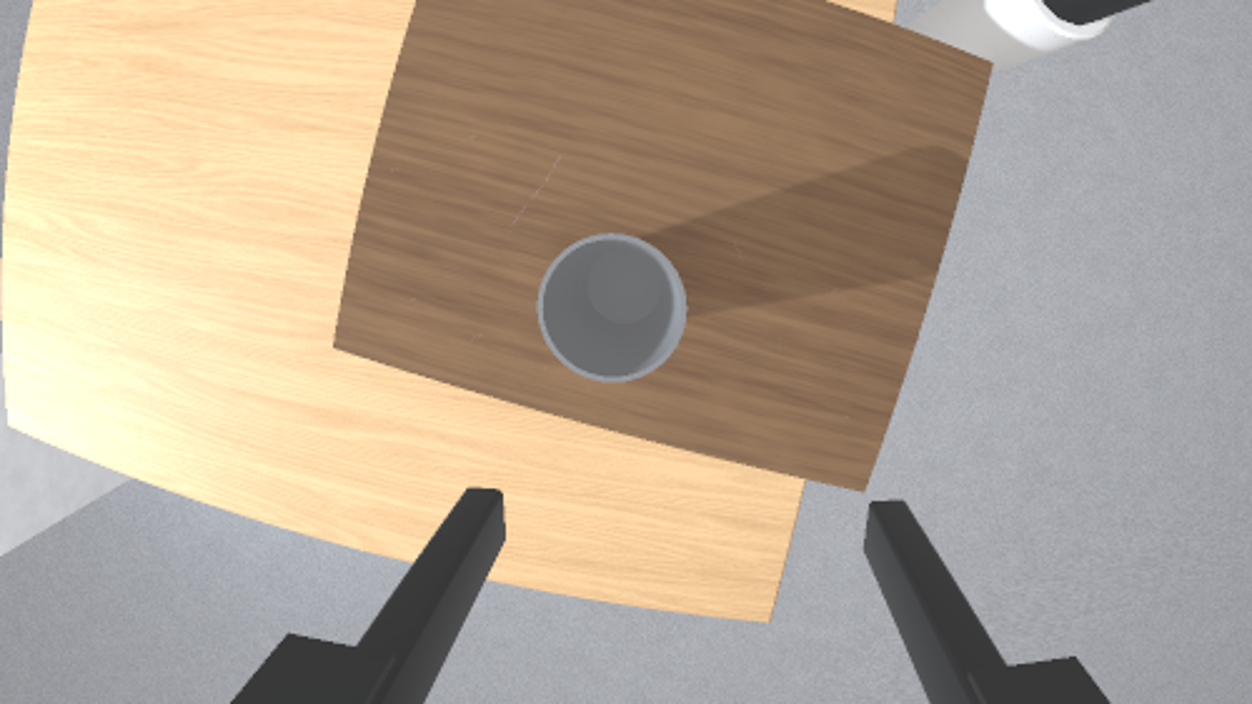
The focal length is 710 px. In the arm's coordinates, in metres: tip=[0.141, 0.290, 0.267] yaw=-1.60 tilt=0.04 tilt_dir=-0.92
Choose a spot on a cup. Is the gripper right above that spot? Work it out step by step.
Cup: pixel (612, 306)
Spot straight below the gripper: (676, 341)
Offset right in the picture ≈ -0.043 m
Offset up in the picture ≈ 0.003 m
Picture right, in the arm's axes = (cos(yaw), sin(yaw)) = (cos(-1.60), sin(-1.60)) = (-0.029, -1.000)
Picture up, in the arm's axes = (-sin(yaw), cos(yaw)) = (1.000, -0.029)
Move = offset right × picture right + offset up × picture up = -0.043 × (-0.029, -1.000) + 0.003 × (1.000, -0.029) = (0.004, 0.043) m
New position = tip + move = (0.141, 0.290) + (0.004, 0.043) = (0.145, 0.333) m
Length of the move = √(0.004² + 0.043²) = 0.043 m
Lined up (within 0.02 m)? 0.043 ≥ 0.02, so no
